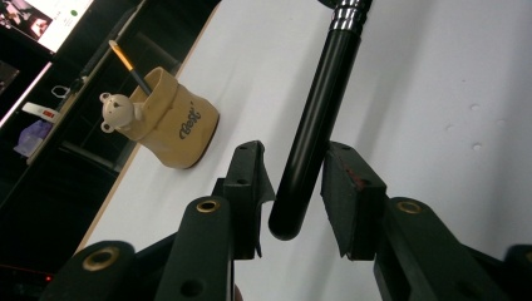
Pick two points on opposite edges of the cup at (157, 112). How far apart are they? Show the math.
Actual span ~ 10.4 cm
Opposite edges: (128, 96), (210, 142)
Span in pixels = sqrt((210 - 128)**2 + (142 - 96)**2) = 94 px
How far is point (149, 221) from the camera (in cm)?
29.9
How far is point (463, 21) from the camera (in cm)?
16.1
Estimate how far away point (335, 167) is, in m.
0.084
